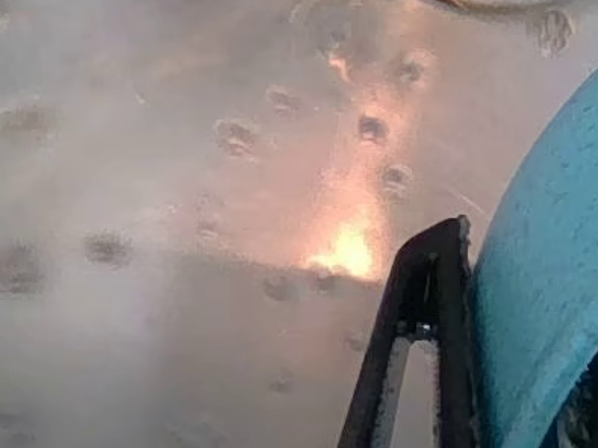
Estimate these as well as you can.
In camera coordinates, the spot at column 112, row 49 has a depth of 324 mm.
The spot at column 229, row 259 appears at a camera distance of 351 mm.
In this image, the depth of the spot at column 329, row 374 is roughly 364 mm.
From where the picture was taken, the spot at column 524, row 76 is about 348 mm away.
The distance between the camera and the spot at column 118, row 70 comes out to 326 mm.
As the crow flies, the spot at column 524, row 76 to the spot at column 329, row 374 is 129 mm.
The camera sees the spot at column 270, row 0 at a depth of 327 mm.
